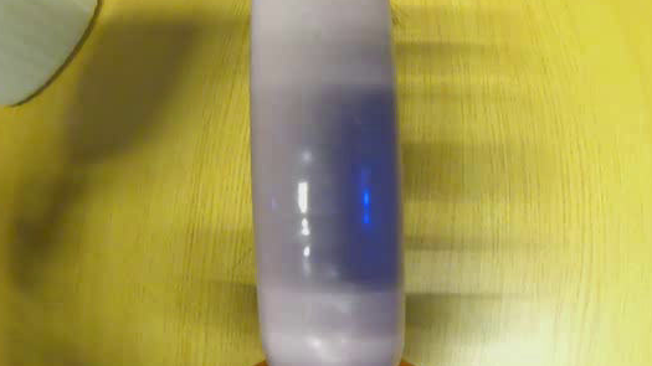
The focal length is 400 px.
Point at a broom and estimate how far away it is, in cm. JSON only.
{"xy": [328, 169], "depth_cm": 9.3}
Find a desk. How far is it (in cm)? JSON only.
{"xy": [595, 218], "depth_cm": 18.6}
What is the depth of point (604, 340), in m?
0.174
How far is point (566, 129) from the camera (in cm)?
19.6
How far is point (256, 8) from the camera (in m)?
0.099
